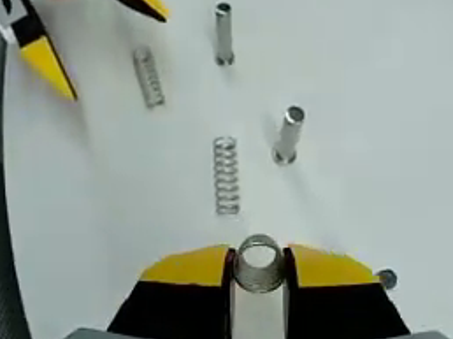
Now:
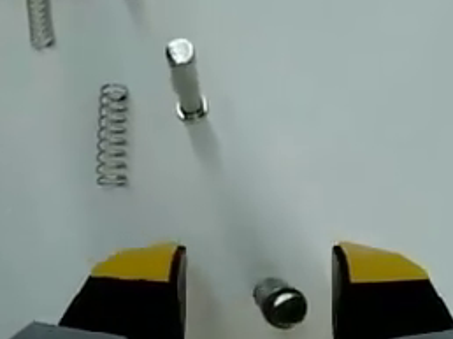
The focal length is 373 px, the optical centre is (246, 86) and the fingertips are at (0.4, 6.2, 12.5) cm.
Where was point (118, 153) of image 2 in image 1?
[232, 189]
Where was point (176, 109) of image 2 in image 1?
[271, 156]
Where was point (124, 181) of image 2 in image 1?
[237, 209]
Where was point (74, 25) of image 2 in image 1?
[178, 86]
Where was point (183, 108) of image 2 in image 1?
[279, 155]
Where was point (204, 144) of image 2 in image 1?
[295, 183]
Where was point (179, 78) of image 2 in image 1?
[286, 134]
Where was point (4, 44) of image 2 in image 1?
[114, 99]
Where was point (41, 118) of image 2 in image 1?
[160, 162]
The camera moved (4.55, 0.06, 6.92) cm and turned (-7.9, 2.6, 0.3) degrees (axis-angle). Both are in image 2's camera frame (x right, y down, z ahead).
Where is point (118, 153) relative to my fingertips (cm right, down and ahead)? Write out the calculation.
In image 1: (232, 189)
Lens distortion: small
Corrected for the turn = (232, 189) rotated by (7.9, -2.6, -0.3) degrees = (216, 136)
Shift in x = 216 − 118 = 98 px
Pixels from centre = 216 − 246 = -30 px
Depth = (focal length × move right − pixels from centre × move ahead) ÷ shift = (373 × 4.55 − (-30) × 6.92) ÷ 98 = (1697.15 − (-207.6)) ÷ 98 = 1904.75 ÷ 98 = 19.4 cm
Right of the camera ≈ -7.1 cm
Down from the camera ≈ 3.7 cm
Offset = (right, down, depth) − fingertips = (-7.1, 3.7, 19.4) − (0.4, 6.2, 12.5) = (-7.5, -2.5, 6.9) cm
Between the fingers? no
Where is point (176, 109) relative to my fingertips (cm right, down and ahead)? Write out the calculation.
In image 1: (271, 156)
Lens distortion: small
Corrected for the turn = (271, 156) rotated by (7.9, -2.6, -0.3) degrees = (254, 104)
Shift in x = 254 − 176 = 78 px
Pixels from centre = 254 − 246 = 8 px
Depth = (focal length × move right − pixels from centre × move ahead) ÷ shift = (373 × 4.55 − 8 × 6.92) ÷ 78 = (1697.15 − 55.36) ÷ 78 = 1641.79 ÷ 78 = 21.0 cm
Right of the camera = (x − centre x) × depth ÷ focal length = (176 − 246) × 21.0 ÷ 373 = -3.9 cm
Down from the camera = (y − centre y) × depth ÷ focal length = (109 − 86) × 21.0 ÷ 373 = 1.3 cm
Offset = (right, down, depth) − fingertips = (-3.9, 1.3, 21.0) − (0.4, 6.2, 12.5) = (-4.3, -4.9, 8.5) cm
Between the fingers? no
